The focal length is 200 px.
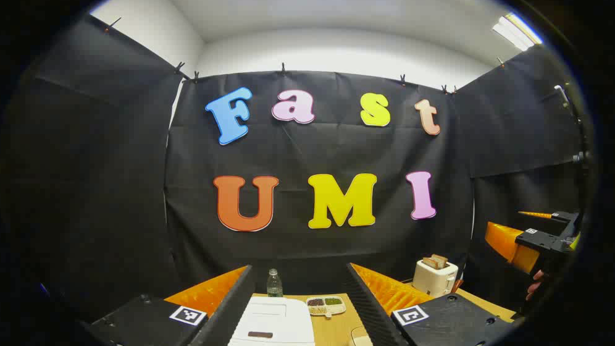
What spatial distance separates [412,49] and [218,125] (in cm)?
156.4

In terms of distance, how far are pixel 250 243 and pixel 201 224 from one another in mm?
251

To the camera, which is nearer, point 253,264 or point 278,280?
point 278,280

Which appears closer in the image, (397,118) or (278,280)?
(278,280)

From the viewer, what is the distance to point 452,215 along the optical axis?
0.863 metres

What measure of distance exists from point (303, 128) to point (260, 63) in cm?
67.1

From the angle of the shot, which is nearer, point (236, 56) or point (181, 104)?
point (181, 104)

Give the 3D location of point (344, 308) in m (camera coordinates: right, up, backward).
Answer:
(0.140, -0.568, -0.563)

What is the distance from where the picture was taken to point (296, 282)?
2.610 ft

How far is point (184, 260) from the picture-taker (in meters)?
0.739

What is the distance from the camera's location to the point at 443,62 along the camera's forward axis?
41.55 inches

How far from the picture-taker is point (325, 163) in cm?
92.0

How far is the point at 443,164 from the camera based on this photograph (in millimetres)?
914

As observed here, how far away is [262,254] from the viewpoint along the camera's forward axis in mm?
812

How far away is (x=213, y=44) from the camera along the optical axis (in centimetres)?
123.8

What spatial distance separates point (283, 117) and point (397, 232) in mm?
865

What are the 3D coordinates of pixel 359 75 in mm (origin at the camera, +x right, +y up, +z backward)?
(304, 654, -996)

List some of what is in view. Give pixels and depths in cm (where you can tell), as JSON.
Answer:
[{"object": "wooden table", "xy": [338, 339]}, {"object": "white rice cooker", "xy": [270, 336]}, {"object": "divided dish", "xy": [325, 305], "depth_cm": 59.3}, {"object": "water bottle", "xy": [275, 283]}, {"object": "toaster", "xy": [435, 276], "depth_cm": 52.3}]
